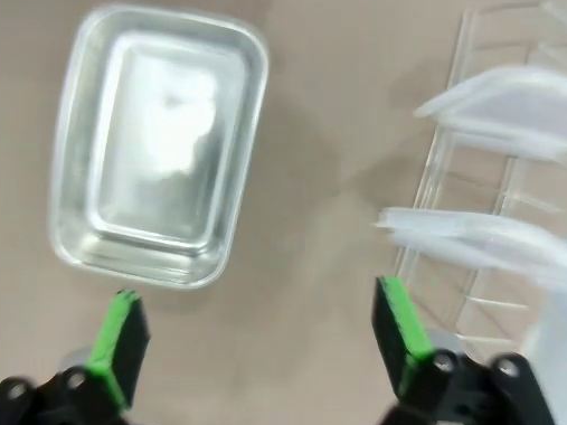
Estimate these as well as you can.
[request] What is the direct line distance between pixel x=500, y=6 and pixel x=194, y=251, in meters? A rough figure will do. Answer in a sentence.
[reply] The distance is about 0.36 metres.
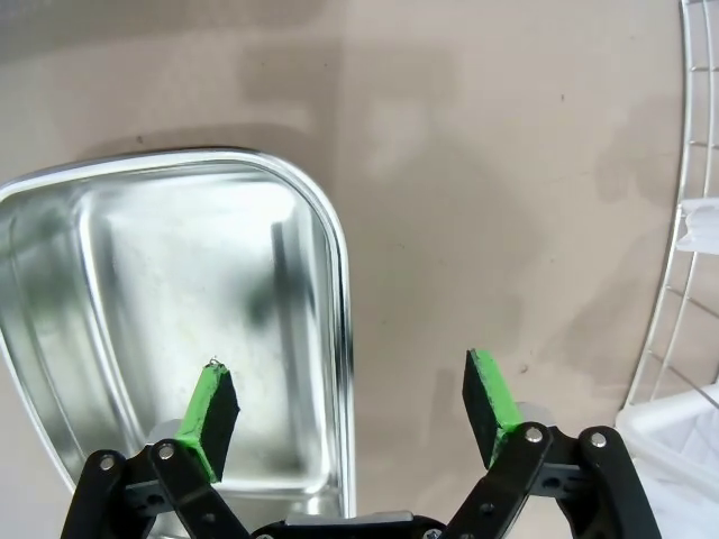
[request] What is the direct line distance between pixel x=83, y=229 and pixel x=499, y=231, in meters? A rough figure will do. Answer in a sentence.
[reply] The distance is about 0.18 metres.
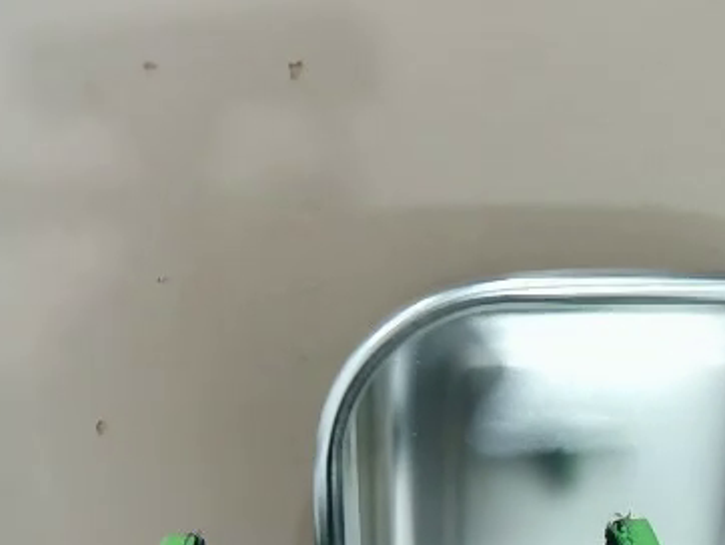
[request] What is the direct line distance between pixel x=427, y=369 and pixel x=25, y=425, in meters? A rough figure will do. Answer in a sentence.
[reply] The distance is about 0.10 metres.
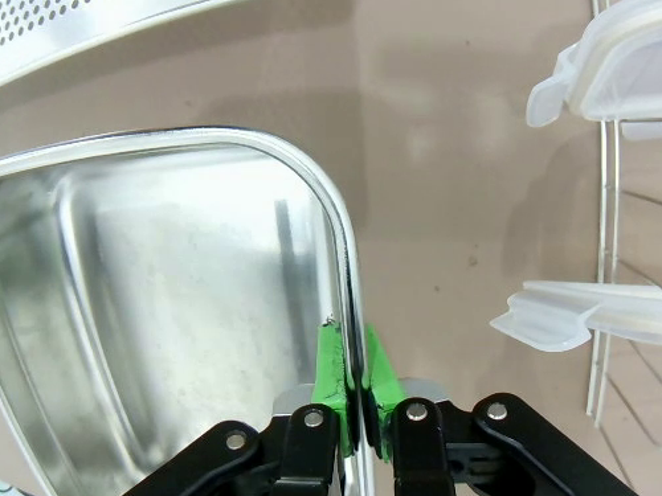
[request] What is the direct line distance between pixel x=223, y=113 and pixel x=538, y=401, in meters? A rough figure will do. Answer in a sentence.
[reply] The distance is about 0.26 metres.
